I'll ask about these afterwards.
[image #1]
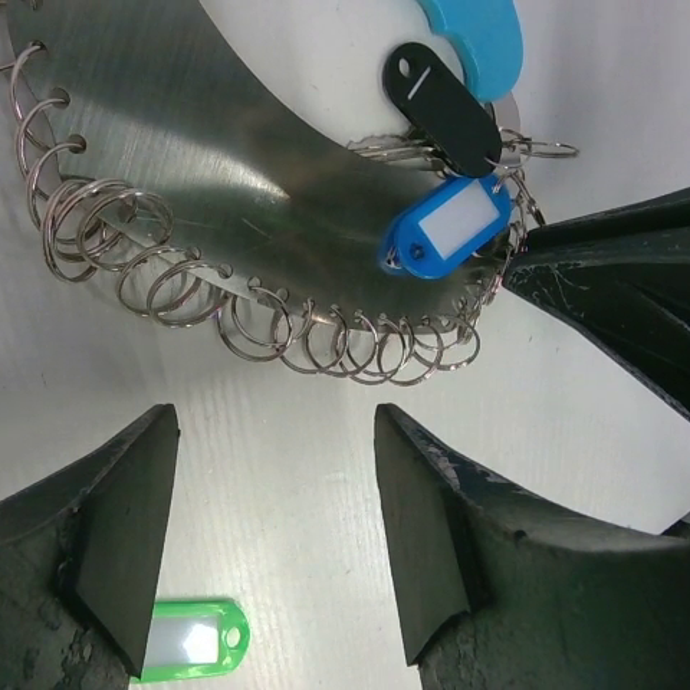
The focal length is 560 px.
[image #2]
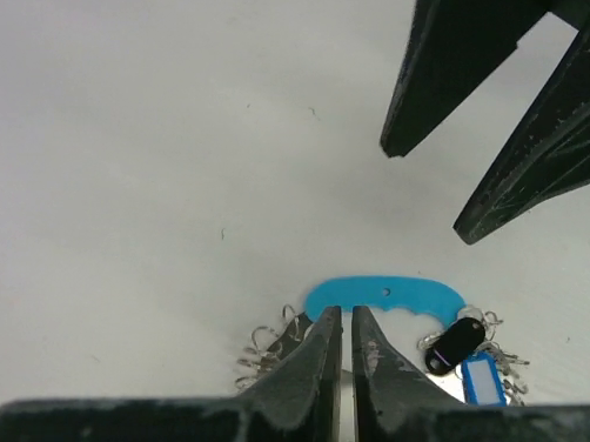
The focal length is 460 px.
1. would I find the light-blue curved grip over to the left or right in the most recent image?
right
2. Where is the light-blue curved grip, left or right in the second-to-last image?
right
